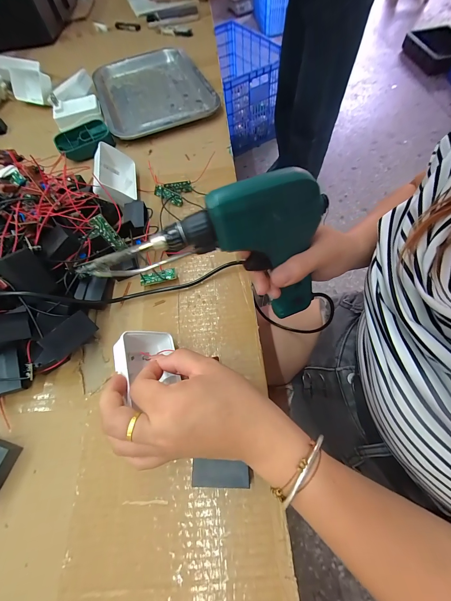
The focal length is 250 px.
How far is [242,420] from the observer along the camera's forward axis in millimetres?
171

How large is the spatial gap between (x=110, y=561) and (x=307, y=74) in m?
1.372

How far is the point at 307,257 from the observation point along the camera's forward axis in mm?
215

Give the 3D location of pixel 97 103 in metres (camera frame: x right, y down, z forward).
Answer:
(-0.252, -0.387, 0.488)

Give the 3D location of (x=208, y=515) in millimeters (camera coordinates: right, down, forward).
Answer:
(-15, 179, 207)

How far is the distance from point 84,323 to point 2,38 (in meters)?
1.036

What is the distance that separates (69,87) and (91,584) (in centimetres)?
73.2

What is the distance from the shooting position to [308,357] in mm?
405

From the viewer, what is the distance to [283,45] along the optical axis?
41.13 inches

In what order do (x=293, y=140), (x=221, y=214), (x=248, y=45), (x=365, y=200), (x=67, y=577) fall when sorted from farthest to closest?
1. (x=248, y=45)
2. (x=365, y=200)
3. (x=293, y=140)
4. (x=67, y=577)
5. (x=221, y=214)

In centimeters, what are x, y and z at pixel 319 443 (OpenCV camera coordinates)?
(6.9, 10.5, 18.3)

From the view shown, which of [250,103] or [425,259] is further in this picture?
[250,103]

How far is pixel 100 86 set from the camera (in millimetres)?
544

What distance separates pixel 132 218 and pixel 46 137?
333mm

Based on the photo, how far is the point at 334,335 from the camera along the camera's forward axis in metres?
0.384

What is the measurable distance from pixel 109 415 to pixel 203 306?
0.153m

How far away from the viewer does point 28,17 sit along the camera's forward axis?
0.661 metres

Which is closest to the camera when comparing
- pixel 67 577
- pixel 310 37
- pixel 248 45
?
pixel 67 577

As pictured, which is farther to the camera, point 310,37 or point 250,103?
point 250,103

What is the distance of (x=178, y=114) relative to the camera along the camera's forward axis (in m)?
0.485

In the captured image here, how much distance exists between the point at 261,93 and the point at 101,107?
1.485 metres

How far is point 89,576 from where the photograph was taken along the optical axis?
0.197 m
